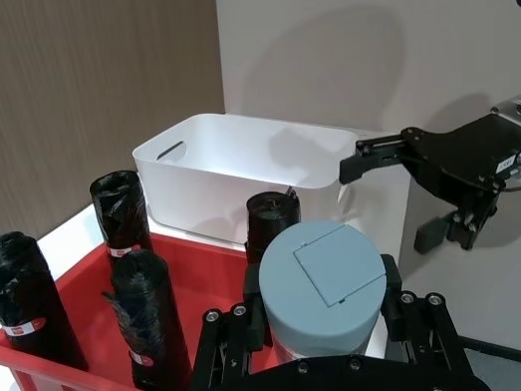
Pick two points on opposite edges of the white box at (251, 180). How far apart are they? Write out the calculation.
Actual span ≈ 27.8 cm
Endpoints: (137, 166), (338, 192)
Span in pixels = √((338 - 137)² + (192 - 166)²) = 203 px
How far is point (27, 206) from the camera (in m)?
0.535
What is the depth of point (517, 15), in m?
0.771
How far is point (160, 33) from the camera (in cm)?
75.0
